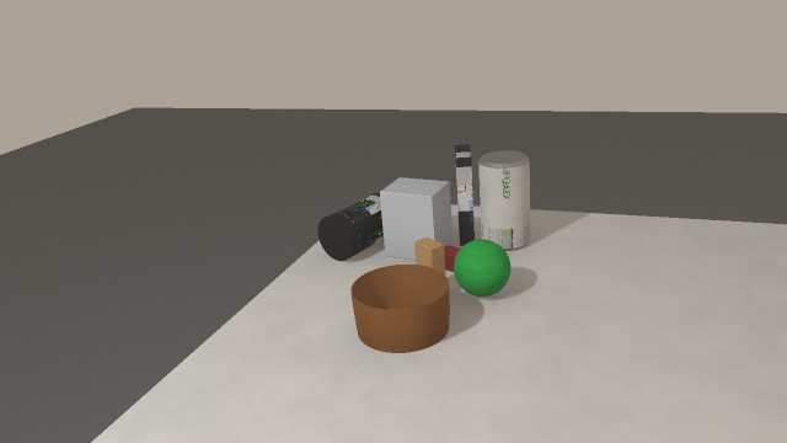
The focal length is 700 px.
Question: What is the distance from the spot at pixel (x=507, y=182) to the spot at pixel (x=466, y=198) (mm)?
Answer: 65

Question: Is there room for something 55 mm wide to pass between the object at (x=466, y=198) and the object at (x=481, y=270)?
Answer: yes

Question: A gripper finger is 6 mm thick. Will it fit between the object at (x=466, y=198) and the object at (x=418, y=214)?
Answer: yes

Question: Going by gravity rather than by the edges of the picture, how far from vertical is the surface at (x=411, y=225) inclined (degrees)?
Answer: 0

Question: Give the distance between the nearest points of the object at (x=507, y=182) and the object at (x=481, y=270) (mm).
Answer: 84

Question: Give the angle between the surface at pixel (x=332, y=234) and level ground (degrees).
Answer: 90

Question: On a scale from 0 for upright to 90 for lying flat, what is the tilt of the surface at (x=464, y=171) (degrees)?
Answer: 0

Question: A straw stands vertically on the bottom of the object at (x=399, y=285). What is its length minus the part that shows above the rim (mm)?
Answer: 50

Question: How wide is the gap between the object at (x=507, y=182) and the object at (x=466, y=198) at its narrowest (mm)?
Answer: 10

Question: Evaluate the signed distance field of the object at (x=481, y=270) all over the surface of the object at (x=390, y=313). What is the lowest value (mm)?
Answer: 31

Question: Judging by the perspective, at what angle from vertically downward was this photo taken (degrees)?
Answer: 68

